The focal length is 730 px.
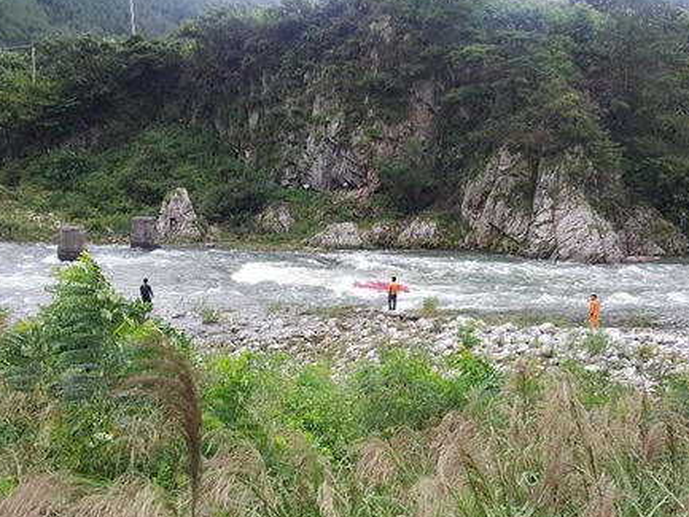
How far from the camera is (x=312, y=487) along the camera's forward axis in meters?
4.30

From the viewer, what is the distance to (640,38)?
131 ft

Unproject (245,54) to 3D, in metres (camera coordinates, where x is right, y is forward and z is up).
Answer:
(-7.02, 51.99, 14.51)

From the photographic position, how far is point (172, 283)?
1057 inches

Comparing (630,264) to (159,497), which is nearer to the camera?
(159,497)

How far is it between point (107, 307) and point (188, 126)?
51.6 m

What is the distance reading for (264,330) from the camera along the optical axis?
1937cm

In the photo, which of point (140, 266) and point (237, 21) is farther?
point (237, 21)

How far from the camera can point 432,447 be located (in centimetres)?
541

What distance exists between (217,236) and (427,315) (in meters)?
24.5

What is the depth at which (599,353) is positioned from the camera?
14.8 meters

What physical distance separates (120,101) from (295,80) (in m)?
15.8

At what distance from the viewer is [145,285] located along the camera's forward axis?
68.4 ft

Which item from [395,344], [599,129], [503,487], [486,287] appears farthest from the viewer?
[599,129]

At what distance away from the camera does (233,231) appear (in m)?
43.8

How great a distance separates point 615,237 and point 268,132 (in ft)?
84.4

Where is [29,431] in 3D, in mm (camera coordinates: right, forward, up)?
(-2520, 5845, -1388)

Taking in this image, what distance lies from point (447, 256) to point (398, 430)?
2818 cm

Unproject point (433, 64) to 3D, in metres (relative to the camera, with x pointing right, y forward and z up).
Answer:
(5.43, 44.20, 11.81)

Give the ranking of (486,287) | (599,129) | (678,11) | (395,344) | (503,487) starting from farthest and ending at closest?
(678,11) → (599,129) → (486,287) → (395,344) → (503,487)

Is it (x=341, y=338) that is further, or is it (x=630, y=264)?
(x=630, y=264)

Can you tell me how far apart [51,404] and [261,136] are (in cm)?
4609

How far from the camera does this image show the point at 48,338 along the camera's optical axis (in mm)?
6889
